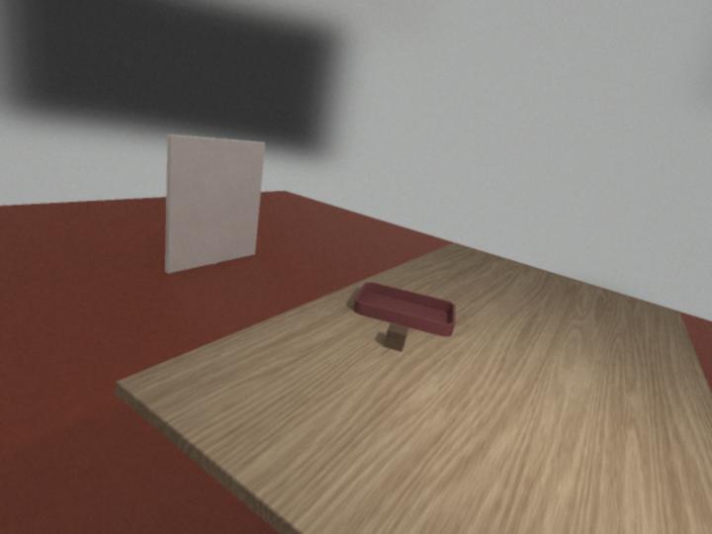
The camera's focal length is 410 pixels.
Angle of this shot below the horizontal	19°
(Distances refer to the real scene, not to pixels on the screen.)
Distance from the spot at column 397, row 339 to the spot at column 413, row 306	287 millimeters
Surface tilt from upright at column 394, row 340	0°
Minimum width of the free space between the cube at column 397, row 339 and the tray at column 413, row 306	91 millimeters
